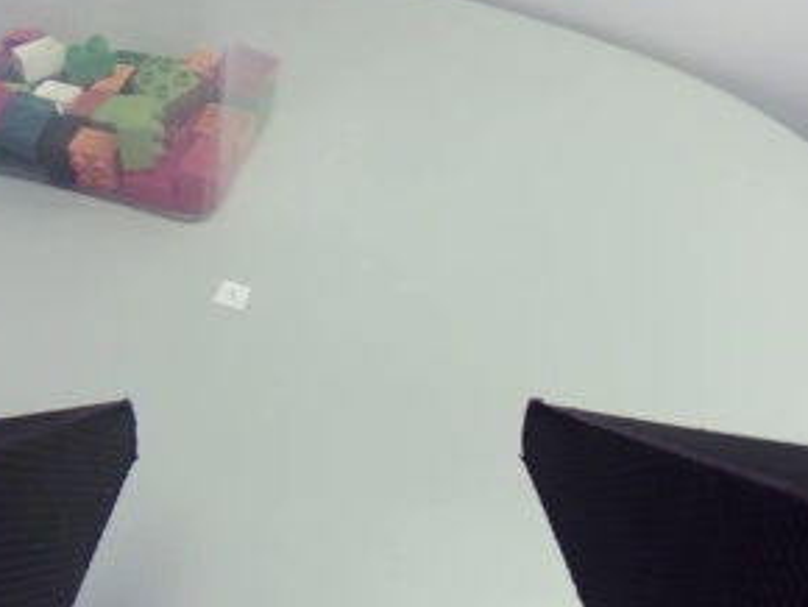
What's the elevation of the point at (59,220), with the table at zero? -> 0.0 cm.
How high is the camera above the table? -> 26.3 cm.
